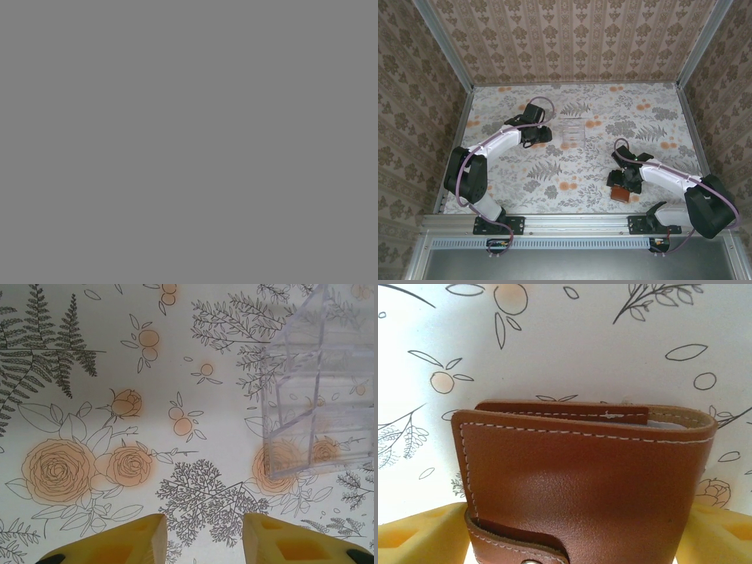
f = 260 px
Input: Determine the left-right offset of the tray located at column 336, row 386 from the fingertips.
(A) 10.7 centimetres right
(B) 10.7 centimetres left
Output: A
Input: How much approach distance remains between the fingertips and the tray located at column 336, row 386?
(A) 23.7 centimetres
(B) 3.9 centimetres
(C) 7.2 centimetres
(D) 13.0 centimetres
Output: D
